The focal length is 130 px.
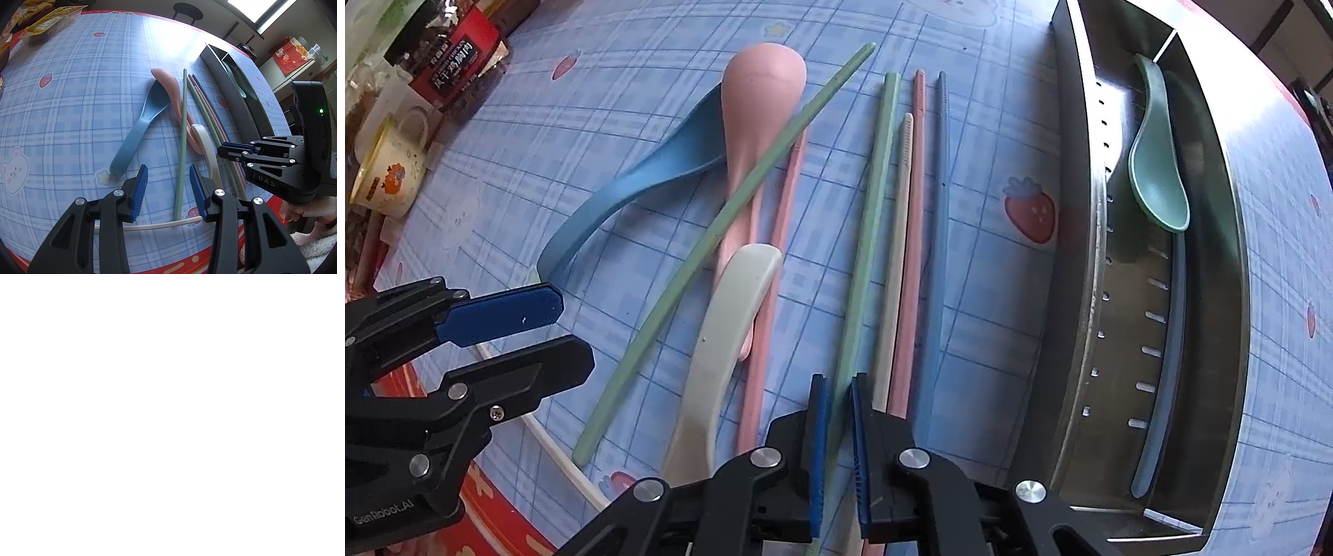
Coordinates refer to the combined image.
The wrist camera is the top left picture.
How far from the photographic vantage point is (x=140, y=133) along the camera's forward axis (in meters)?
0.14

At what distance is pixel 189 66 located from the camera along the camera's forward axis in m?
0.25

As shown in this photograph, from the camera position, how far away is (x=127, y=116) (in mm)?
157

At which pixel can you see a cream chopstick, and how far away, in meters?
(160, 226), 0.112 meters

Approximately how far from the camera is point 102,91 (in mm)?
155

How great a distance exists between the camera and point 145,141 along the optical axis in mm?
155

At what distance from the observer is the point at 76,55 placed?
6.15 inches

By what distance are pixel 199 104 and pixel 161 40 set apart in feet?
0.66

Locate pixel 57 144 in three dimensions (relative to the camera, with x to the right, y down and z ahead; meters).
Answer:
(-0.126, 0.009, 0.111)

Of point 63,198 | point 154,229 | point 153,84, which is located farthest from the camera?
point 153,84

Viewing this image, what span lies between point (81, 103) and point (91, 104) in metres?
0.01

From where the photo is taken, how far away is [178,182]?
14.9cm

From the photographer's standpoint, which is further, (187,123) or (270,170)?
(187,123)

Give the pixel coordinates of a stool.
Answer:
[187, 10]

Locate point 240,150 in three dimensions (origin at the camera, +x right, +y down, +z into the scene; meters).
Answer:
(0.095, 0.019, 0.154)

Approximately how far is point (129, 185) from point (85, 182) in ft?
0.21

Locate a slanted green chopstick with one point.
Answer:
(182, 144)

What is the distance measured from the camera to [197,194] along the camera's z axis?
8.9 cm

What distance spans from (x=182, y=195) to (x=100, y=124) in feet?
0.42

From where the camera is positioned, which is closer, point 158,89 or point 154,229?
point 154,229
